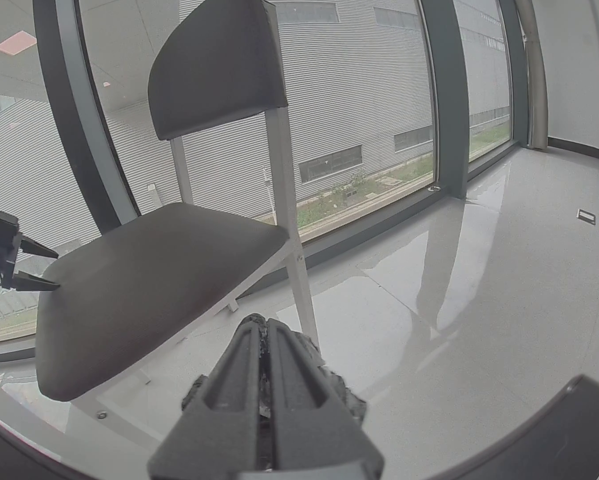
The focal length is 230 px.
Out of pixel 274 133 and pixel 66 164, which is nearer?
pixel 274 133

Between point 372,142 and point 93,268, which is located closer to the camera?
point 93,268

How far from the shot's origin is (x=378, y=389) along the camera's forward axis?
0.507 m

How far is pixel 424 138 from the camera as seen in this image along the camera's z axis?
1.032 meters

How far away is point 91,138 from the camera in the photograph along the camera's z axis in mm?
343

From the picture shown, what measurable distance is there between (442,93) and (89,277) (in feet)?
4.854

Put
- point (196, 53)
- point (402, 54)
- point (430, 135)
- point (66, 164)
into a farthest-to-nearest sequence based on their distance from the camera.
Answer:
1. point (430, 135)
2. point (402, 54)
3. point (66, 164)
4. point (196, 53)

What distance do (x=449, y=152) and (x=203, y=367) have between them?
1.439m

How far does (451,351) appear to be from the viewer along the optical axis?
1.751 ft

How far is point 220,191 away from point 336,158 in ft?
1.508

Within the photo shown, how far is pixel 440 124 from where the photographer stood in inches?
40.83

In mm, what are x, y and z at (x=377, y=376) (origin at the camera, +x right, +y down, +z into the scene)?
(199, 339, 535)

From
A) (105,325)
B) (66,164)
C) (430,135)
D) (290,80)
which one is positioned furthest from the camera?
(430,135)

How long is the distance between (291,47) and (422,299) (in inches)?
36.56

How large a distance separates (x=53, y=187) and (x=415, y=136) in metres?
1.487

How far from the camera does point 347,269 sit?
88.7 cm

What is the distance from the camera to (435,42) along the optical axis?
2.629 feet

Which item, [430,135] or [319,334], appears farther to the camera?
[430,135]

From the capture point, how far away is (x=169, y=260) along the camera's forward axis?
11.39 inches

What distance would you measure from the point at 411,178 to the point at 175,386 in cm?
127.9

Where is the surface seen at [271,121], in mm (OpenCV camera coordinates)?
(-35, -156, 277)

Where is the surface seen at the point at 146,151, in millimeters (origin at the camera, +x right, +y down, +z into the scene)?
(-449, -253, 548)

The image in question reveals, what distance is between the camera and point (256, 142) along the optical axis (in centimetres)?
69.7
